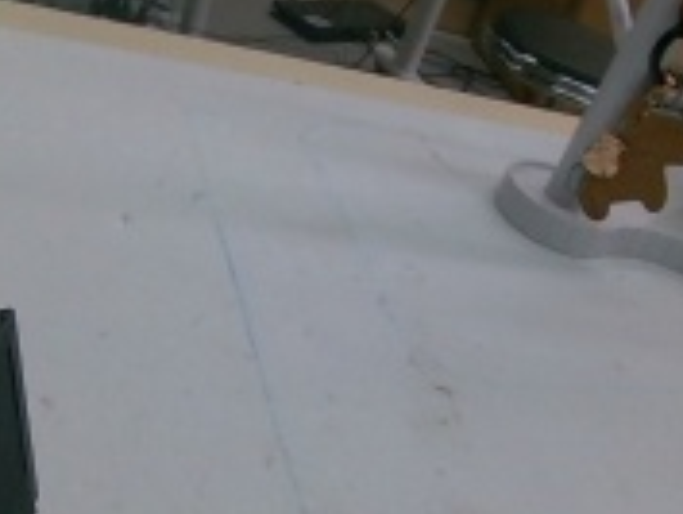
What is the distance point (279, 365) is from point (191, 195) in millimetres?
90

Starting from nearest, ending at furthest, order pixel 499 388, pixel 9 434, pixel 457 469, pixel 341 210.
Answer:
pixel 9 434
pixel 457 469
pixel 499 388
pixel 341 210

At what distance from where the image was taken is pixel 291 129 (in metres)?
0.384

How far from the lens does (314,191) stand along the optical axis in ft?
1.133

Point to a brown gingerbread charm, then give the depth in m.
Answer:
(634,164), 0.354 m

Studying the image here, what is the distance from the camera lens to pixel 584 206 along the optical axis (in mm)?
370

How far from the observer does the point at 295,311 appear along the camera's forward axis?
0.277m

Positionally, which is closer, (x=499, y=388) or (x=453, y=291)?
(x=499, y=388)

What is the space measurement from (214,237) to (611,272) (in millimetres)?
183

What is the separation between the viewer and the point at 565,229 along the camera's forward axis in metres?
0.368

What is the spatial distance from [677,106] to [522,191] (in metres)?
0.072

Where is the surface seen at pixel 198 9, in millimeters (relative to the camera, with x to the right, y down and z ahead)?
(-312, -538, 1862)

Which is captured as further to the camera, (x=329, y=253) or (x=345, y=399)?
(x=329, y=253)

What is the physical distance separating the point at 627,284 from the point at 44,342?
25.0 centimetres

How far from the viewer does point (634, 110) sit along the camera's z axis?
346 mm

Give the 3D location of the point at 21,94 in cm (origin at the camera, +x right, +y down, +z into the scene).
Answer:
(-12.6, -6.3, 33.2)

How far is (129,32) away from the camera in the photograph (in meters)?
0.458

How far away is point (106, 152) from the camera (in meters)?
0.318
